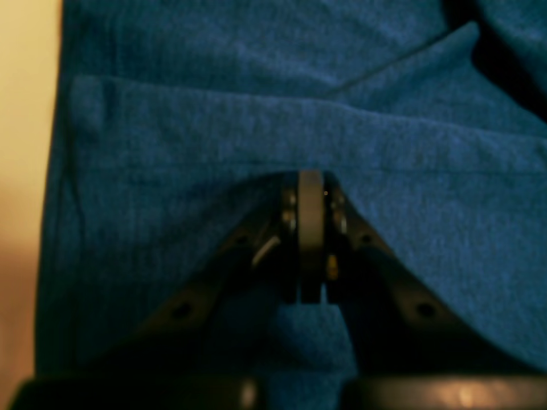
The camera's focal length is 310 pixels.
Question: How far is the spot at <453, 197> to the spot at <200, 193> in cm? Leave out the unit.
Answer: 10.6

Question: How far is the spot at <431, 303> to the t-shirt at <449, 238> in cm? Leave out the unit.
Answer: 7.6

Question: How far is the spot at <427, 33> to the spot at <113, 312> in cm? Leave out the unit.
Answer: 17.5

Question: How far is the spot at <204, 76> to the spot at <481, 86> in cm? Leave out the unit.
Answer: 12.8

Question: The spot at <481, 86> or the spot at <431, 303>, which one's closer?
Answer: spot at <431, 303>

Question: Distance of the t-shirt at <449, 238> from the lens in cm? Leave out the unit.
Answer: 12.4

